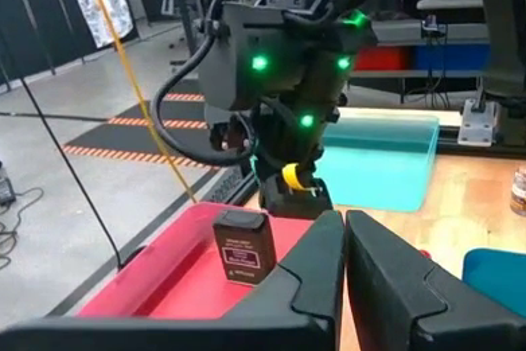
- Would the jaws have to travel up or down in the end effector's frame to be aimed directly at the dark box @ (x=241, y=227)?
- Down
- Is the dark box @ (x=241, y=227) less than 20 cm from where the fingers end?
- No
